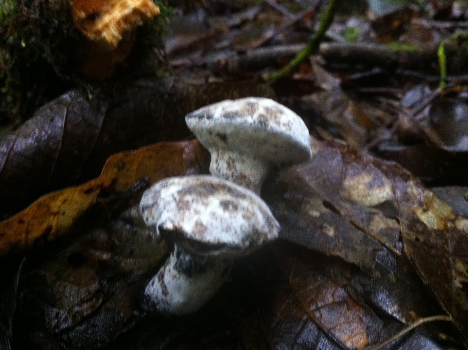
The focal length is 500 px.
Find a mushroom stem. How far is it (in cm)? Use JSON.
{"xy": [185, 283], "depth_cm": 19.8}
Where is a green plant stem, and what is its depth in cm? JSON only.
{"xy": [442, 63], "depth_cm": 44.8}
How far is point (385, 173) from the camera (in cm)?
24.8
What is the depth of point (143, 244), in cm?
21.9
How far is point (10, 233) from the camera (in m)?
0.195
